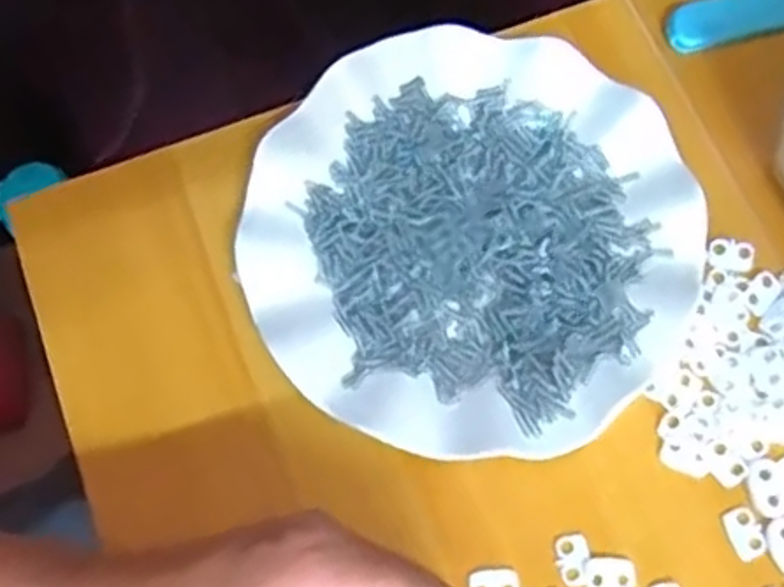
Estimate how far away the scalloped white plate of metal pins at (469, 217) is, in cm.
41.4
